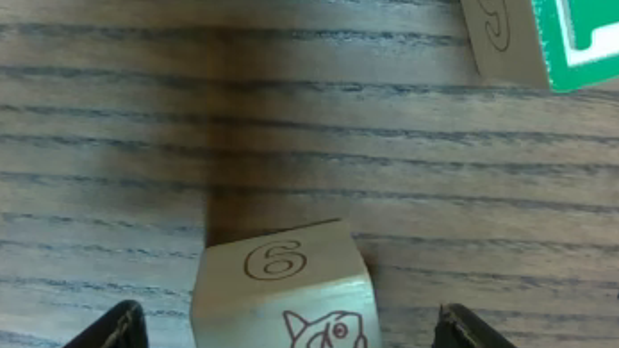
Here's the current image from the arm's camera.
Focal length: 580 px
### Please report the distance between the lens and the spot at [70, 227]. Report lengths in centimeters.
I'd say 12 centimeters.

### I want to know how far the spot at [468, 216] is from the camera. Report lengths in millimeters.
127 millimeters from the camera.

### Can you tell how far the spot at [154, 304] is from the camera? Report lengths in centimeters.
About 12 centimeters.

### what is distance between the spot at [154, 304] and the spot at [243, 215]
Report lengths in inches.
Somewhere around 1 inch.

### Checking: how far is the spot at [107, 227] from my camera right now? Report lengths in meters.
0.12 meters, roughly.

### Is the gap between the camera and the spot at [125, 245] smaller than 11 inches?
Yes.

